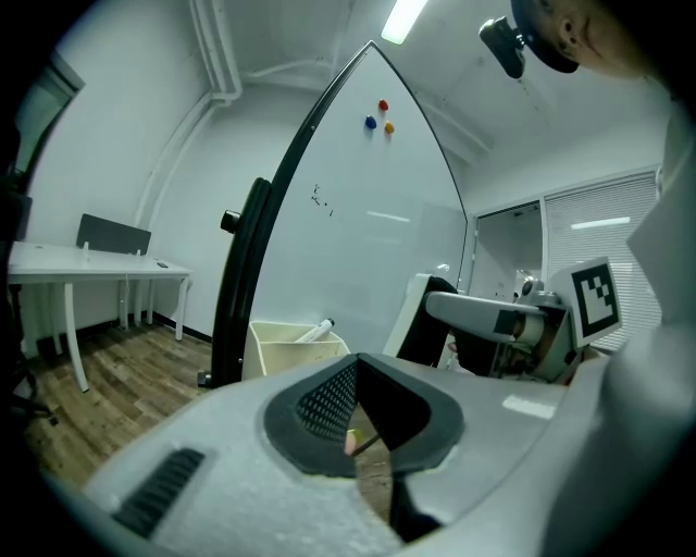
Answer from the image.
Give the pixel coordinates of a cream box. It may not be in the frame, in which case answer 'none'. [286, 346]
